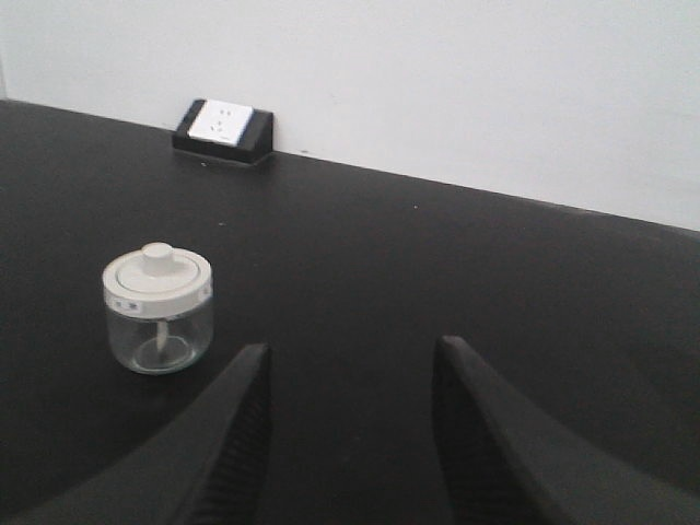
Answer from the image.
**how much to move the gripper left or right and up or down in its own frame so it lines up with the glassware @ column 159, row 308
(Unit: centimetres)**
14.2 cm to the left and 12.1 cm down.

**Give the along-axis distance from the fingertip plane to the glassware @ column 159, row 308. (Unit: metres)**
Roughly 0.264 m.

